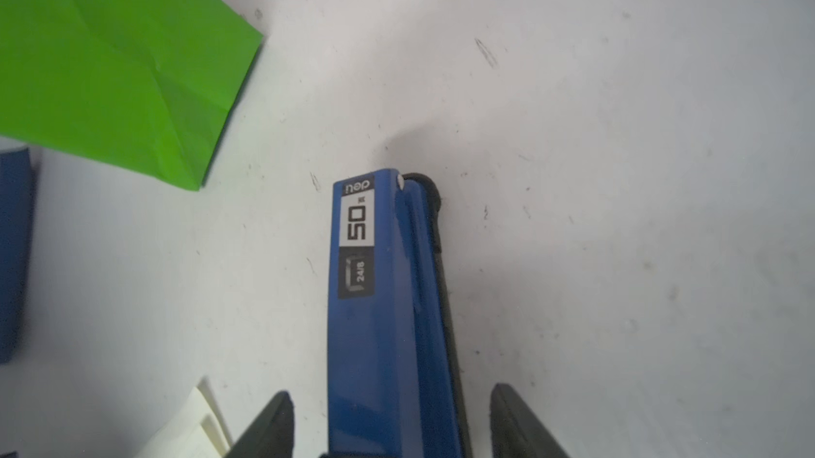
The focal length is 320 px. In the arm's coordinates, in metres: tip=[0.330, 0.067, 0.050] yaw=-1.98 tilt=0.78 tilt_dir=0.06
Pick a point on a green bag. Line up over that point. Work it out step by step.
Green bag: pixel (59, 40)
Going straight down, the gripper lands at: (384, 403)
Gap right in the image ≈ -0.120 m
Gap up in the image ≈ 0.119 m
Image right, in the arm's axes = (cos(yaw), sin(yaw)) = (cos(-1.98), sin(-1.98)) = (-0.398, -0.917)
Image up, in the arm's axes = (-sin(yaw), cos(yaw)) = (0.917, -0.398)
Move = gap right × image right + gap up × image up = -0.120 × (-0.398, -0.917) + 0.119 × (0.917, -0.398) = (0.157, 0.063) m
New position = tip + move = (0.330, 0.067) + (0.157, 0.063) = (0.487, 0.130) m
Length of the move = √(0.157² + 0.063²) = 0.169 m
Lined up to begin with (within 0.02 m)? 0.169 ≥ 0.02, so no
